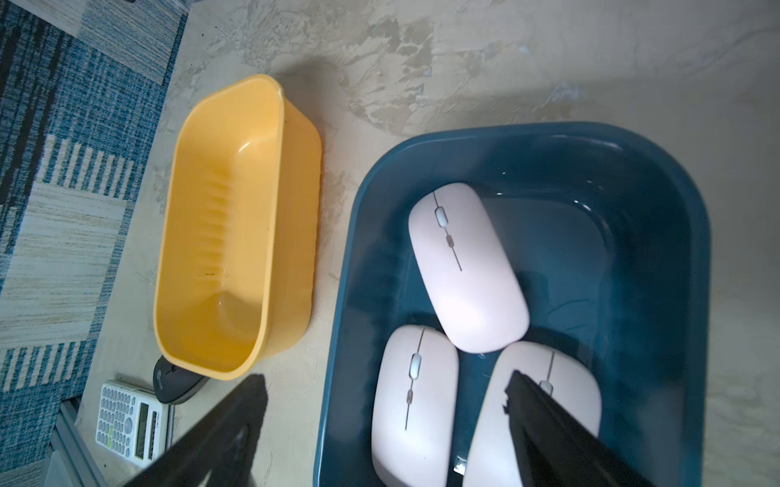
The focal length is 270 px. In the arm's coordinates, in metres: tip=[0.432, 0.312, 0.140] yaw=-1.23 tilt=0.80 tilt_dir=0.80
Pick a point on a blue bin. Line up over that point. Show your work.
Blue bin: at (594, 205)
Where the gripper would land: (449, 357)
Gap right in the picture ~ 0.094 m
Gap up in the picture ~ 0.090 m
Picture right, in the arm's axes = (cos(yaw), sin(yaw)) = (cos(-1.23), sin(-1.23)) = (0.334, -0.942)
Picture up, in the arm's axes = (-sin(yaw), cos(yaw)) = (0.942, 0.334)
Move = gap right * picture right + gap up * picture up = 0.094 * (0.334, -0.942) + 0.090 * (0.942, 0.334) = (0.116, -0.058) m
New position = tip + move = (0.432, 0.312) + (0.116, -0.058) = (0.548, 0.254) m
Length of the move = sqrt(0.116**2 + (-0.058)**2) = 0.130 m
Lined up already (within 0.02 m)? 0.130 >= 0.02, so no
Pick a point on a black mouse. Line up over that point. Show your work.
Black mouse: at (177, 382)
Where the gripper would land: (449, 357)
Gap right in the picture ~ -0.310 m
Gap up in the picture ~ -0.047 m
Picture right, in the arm's axes = (cos(yaw), sin(yaw)) = (cos(-1.23), sin(-1.23)) = (0.334, -0.942)
Picture up, in the arm's axes = (-sin(yaw), cos(yaw)) = (0.942, 0.334)
Move = gap right * picture right + gap up * picture up = -0.310 * (0.334, -0.942) + (-0.047) * (0.942, 0.334) = (-0.148, 0.276) m
New position = tip + move = (0.432, 0.312) + (-0.148, 0.276) = (0.284, 0.588) m
Length of the move = sqrt((-0.148)**2 + 0.276**2) = 0.313 m
Lined up already (within 0.02 m)? 0.313 >= 0.02, so no
